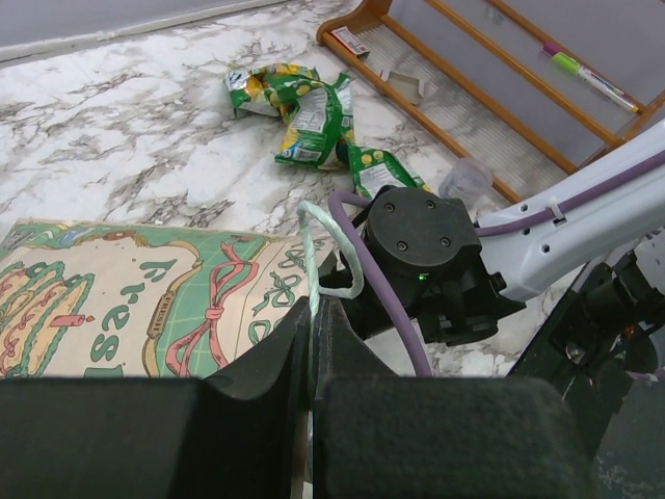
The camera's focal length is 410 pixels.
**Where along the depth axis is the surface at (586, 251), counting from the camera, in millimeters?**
Somewhere near 259 millimeters.

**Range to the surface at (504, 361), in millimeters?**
The camera is 491 millimeters from the surface at (504, 361).

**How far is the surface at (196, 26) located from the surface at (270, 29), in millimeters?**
Roughly 126 millimeters.

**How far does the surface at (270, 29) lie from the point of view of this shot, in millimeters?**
Its depth is about 712 millimeters.

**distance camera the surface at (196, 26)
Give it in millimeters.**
Approximately 662 millimeters.

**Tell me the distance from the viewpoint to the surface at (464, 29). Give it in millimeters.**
The camera is 581 millimeters from the surface at (464, 29).

